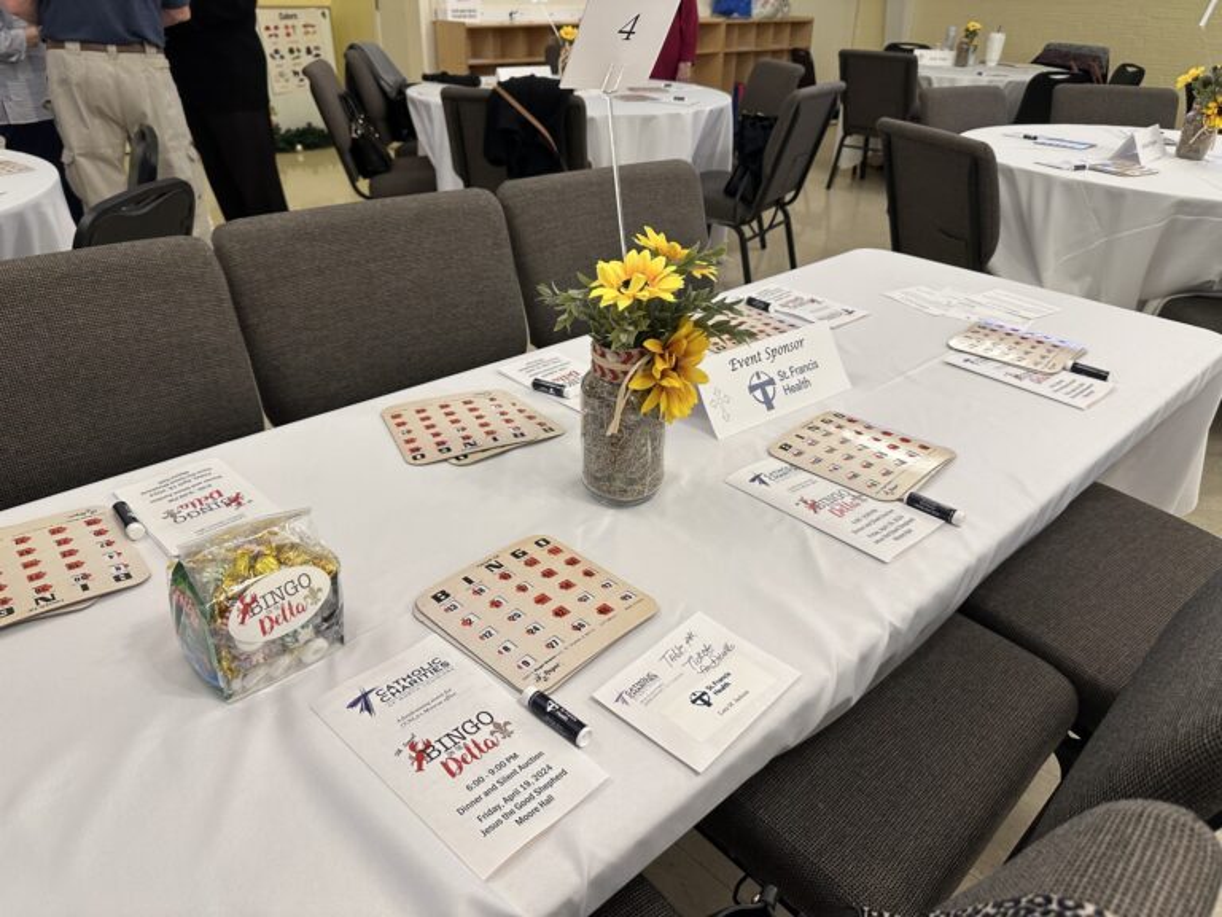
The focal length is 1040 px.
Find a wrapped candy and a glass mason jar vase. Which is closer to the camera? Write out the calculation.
Wrapped candy: at (256, 602), depth ≈ 83.0 cm
Glass mason jar vase: at (622, 448), depth ≈ 106.3 cm
Comparison: 83.0 < 106.3
Closer to the camera: wrapped candy
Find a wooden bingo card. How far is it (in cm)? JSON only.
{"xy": [533, 612], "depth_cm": 93.9}
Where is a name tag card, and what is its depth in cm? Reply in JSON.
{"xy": [770, 378], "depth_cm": 129.9}
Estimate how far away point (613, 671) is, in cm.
88.8
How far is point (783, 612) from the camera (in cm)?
95.8
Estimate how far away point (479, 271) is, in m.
1.641
